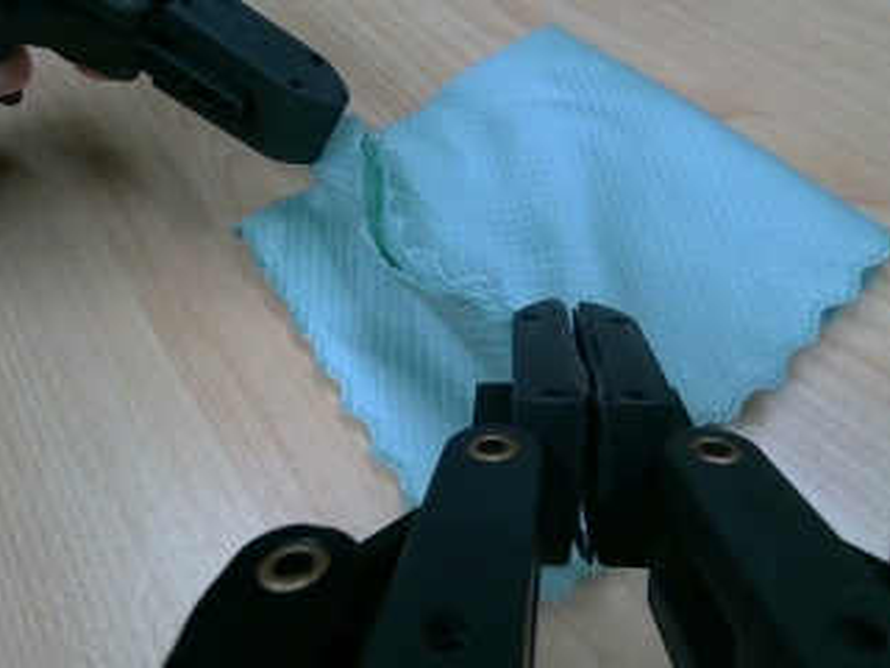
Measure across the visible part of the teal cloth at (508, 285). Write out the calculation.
True size ≈ 12.1 cm
Edge pixels: (343, 387), (746, 140)
Size in the image = √((746 - 343)² + (387 - 140)²) = 473 px
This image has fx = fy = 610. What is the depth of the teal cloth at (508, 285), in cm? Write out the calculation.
Distance = focal length × true size / size in the image = 610 × 12.1 / 473 = 15.6 cm
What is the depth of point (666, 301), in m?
0.127
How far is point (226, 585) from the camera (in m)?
0.054
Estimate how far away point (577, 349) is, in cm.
8.9
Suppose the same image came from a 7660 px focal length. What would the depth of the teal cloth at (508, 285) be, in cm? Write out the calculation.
Distance = focal length × true size / size in the image = 7660 × 12.1 / 473 = 196.0 cm
